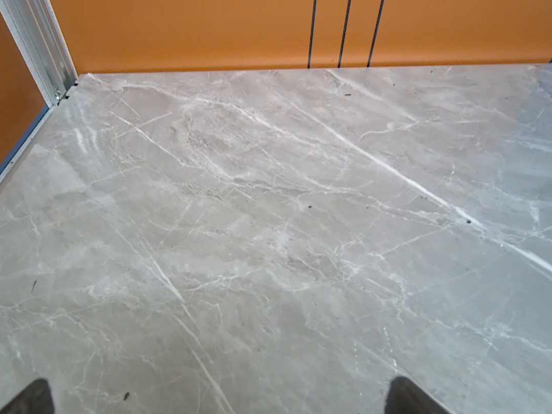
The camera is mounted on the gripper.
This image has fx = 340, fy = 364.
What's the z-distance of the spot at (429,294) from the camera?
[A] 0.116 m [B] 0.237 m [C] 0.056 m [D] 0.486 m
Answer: [B]
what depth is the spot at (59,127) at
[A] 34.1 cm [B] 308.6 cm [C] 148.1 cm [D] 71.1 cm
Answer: [A]
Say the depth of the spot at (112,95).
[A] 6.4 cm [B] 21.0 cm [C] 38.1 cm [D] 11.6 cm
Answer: [C]
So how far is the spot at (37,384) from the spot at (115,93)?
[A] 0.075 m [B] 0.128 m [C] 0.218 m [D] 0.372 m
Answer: [D]
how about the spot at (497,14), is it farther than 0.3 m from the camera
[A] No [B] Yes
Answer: [B]
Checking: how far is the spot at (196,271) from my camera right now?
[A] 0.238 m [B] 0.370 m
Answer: [A]
